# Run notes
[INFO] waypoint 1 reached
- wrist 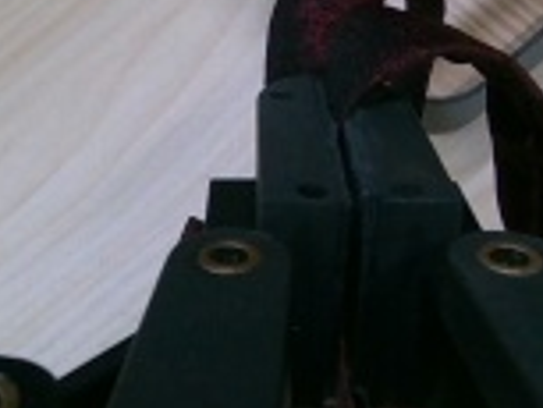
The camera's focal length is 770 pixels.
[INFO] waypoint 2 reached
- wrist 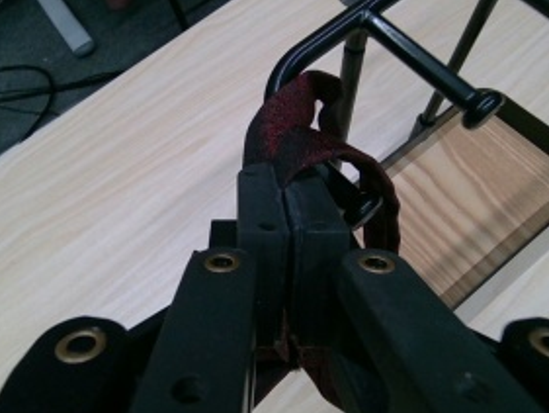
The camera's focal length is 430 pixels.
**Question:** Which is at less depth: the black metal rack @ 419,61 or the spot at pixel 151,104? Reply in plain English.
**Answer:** In the depth comparison of the black metal rack @ 419,61 and the spot at pixel 151,104, the closer one is the black metal rack @ 419,61.

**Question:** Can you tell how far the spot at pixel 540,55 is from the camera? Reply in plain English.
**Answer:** The image puts the spot at pixel 540,55 at a depth of 359 millimeters.

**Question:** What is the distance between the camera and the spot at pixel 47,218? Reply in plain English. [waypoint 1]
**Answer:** Looking through the camera, the spot at pixel 47,218 is about 268 millimeters away.

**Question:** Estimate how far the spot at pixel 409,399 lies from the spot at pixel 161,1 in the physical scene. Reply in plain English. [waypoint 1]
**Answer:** In the real scene, the spot at pixel 161,1 and the spot at pixel 409,399 are separated by 226 millimeters, point to point.

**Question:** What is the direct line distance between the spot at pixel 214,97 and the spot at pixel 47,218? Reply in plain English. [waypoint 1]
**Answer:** The distance of the spot at pixel 214,97 from the spot at pixel 47,218 is about 71 millimeters.

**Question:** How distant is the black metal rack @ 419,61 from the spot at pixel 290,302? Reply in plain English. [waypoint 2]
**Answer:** The Euclidean distance from the spot at pixel 290,302 to the black metal rack @ 419,61 measures 86 millimeters.

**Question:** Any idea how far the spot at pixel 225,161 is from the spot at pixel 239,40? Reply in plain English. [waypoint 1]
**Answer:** Measured point to point, the spot at pixel 225,161 and the spot at pixel 239,40 are 46 millimeters apart.

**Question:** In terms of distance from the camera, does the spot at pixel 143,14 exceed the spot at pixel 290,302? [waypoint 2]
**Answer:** Yes.

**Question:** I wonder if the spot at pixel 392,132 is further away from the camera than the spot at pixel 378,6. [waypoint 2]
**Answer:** Yes.

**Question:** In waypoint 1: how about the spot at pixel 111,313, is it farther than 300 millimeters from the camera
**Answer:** No.

